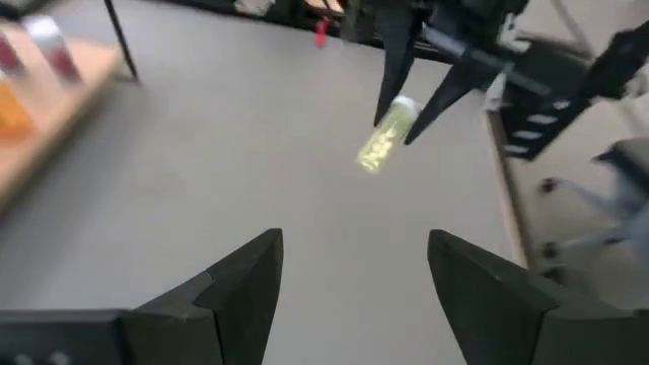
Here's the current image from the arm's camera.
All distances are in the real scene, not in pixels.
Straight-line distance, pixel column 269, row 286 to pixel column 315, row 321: 233 millimeters.
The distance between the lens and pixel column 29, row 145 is 309 millimeters.
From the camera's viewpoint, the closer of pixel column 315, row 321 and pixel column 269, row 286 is pixel column 269, row 286.
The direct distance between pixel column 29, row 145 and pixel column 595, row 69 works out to 858 millimeters.
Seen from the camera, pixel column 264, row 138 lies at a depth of 425 millimeters.
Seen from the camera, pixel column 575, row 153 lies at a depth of 1835 millimeters.
